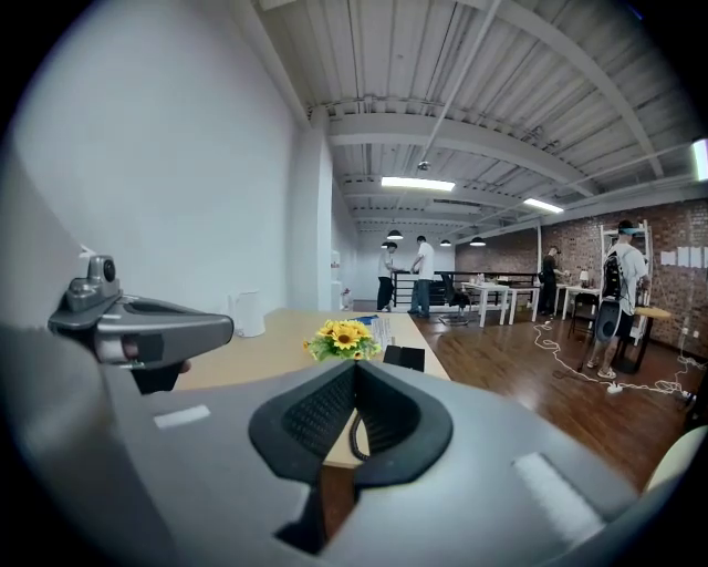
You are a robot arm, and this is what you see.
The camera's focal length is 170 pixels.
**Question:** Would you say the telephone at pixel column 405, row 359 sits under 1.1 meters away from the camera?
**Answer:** yes

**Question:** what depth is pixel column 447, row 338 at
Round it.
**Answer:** Pixel column 447, row 338 sits about 2.3 meters away.

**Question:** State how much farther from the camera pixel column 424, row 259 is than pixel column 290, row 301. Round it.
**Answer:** Around 1.7 meters, I think.

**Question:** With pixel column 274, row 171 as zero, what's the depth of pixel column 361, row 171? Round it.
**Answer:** 1.9 meters more distance.

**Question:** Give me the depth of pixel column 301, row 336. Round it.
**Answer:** Around 0.8 meters.

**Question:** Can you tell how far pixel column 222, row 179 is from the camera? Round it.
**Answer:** Roughly 0.6 meters from the viewpoint.

